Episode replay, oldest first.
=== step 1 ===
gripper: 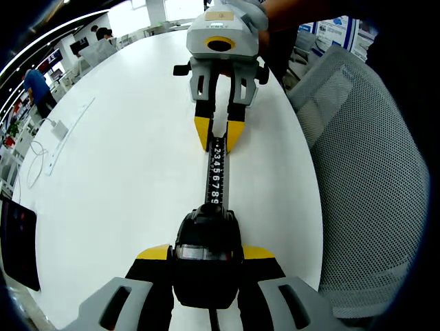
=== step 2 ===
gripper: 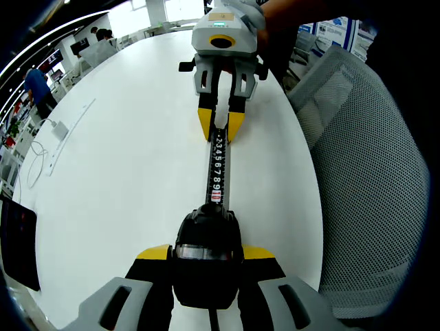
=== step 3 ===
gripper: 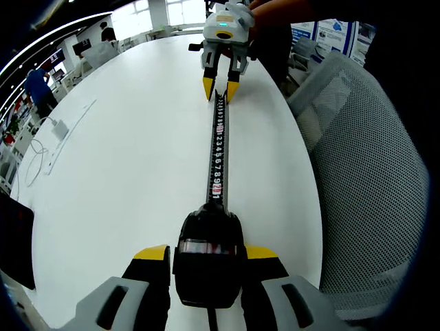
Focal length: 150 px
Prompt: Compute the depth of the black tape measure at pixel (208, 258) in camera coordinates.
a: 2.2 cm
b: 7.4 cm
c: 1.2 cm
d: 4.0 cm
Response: b

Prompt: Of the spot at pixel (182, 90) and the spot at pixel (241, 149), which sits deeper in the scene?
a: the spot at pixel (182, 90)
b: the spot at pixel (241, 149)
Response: a

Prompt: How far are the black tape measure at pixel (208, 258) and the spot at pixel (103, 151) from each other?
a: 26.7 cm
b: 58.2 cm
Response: a

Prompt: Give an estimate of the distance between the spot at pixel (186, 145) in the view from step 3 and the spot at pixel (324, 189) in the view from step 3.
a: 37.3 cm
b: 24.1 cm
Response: b

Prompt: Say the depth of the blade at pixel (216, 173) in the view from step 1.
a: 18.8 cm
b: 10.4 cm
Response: a

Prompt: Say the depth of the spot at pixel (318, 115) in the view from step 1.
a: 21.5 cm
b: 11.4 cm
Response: a

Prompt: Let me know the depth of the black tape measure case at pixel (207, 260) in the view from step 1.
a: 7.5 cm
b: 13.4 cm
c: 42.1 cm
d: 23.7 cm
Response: a

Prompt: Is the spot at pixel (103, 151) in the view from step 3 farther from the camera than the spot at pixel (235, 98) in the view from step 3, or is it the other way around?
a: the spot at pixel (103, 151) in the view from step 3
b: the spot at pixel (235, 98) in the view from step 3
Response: b

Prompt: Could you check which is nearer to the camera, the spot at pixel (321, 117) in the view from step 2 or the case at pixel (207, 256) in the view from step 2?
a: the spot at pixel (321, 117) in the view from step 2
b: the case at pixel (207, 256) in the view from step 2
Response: b

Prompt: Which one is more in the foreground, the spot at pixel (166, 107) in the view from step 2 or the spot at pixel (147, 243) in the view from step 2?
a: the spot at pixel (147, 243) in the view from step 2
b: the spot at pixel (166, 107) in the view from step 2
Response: a

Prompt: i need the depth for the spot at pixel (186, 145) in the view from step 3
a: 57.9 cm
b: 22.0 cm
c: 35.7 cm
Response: b

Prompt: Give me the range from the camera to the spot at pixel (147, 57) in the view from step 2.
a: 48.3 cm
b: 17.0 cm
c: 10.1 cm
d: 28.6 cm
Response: a

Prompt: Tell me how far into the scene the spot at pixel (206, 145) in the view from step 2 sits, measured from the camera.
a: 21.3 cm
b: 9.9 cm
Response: a

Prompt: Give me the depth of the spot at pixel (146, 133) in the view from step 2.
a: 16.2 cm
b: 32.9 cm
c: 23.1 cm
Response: c

